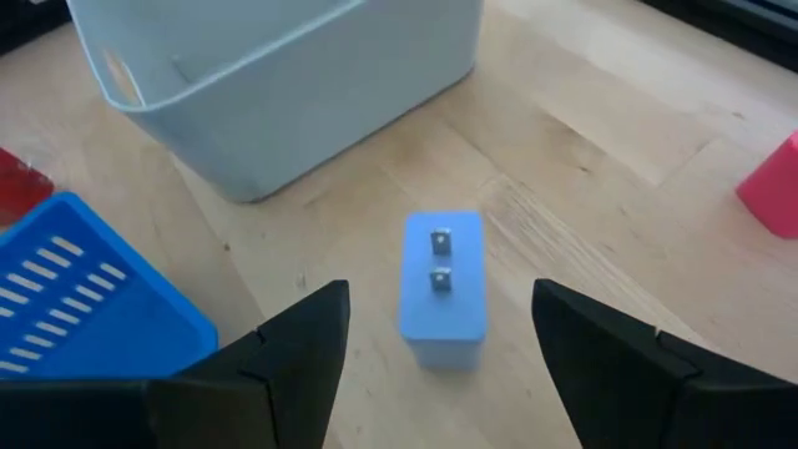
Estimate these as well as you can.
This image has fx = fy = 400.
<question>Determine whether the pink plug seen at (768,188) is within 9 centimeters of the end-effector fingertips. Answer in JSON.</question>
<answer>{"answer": false}</answer>
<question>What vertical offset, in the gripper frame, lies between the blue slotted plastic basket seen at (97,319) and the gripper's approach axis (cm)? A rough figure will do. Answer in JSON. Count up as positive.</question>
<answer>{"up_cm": -6}</answer>
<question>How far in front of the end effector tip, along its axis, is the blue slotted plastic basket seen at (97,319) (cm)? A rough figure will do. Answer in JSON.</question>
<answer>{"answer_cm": 7}</answer>
